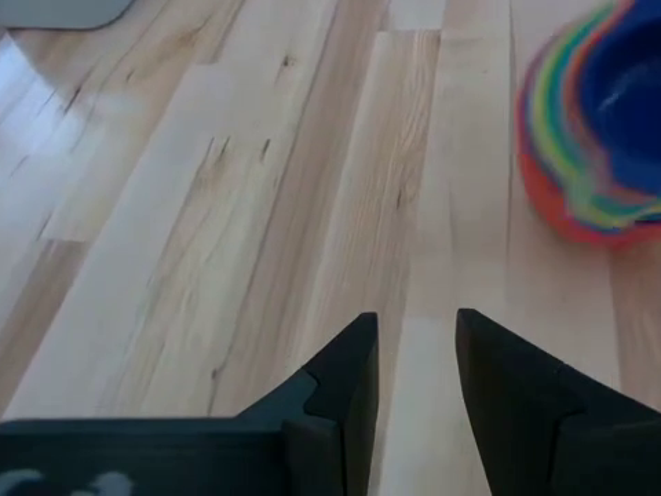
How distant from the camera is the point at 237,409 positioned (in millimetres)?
190

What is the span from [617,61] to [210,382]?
0.200 meters

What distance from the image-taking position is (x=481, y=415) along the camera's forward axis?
0.277 feet

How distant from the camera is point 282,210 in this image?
0.240m

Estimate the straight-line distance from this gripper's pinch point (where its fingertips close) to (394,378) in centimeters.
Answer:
8.0

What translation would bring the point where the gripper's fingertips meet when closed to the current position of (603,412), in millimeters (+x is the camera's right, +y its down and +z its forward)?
(15, 2, -52)

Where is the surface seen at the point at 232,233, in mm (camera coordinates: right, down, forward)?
(-51, -7, 240)

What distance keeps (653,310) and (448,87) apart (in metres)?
0.164

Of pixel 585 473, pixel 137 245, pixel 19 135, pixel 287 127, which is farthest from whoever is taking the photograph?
pixel 19 135

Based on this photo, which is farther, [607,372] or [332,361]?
[607,372]

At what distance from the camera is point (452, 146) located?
23.6 centimetres

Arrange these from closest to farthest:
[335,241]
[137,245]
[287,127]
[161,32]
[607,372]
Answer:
[607,372] < [335,241] < [137,245] < [287,127] < [161,32]

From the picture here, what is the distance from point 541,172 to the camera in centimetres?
16.3

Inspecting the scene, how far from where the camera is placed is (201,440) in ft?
0.120

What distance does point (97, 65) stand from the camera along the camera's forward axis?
35.2cm

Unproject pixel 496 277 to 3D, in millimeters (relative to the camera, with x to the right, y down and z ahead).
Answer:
(74, 13, 192)

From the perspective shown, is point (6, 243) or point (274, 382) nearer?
point (274, 382)

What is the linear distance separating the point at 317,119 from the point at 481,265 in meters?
0.135

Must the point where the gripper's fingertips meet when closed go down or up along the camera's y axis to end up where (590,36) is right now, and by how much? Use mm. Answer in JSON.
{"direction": "up", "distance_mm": 91}

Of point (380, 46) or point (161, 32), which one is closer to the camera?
point (380, 46)

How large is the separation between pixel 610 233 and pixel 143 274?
0.719 ft

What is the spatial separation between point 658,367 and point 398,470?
10.7 cm

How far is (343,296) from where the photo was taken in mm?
205

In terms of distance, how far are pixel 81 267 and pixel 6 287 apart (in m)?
0.043

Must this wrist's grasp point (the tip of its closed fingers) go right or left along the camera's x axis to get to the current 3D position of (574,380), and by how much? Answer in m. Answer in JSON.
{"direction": "right", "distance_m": 0.017}

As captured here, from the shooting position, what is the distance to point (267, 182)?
25.2cm

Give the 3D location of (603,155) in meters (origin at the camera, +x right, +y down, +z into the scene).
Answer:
(0.091, -0.031, 0.139)
